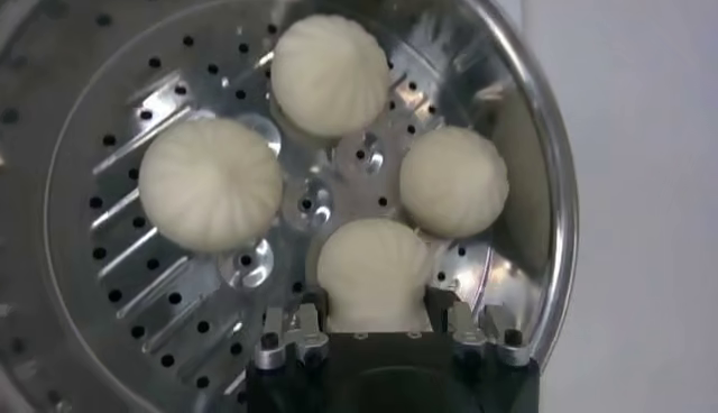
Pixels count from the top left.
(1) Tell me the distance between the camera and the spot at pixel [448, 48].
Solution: ~25.0 centimeters.
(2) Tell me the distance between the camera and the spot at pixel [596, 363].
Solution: ~35.4 centimeters.
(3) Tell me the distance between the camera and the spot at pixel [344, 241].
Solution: ~22.9 centimeters.
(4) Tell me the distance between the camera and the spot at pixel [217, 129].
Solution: ~18.5 centimeters.
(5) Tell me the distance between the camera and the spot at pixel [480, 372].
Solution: ~14.1 centimeters.
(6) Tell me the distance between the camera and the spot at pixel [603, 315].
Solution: ~36.3 centimeters.
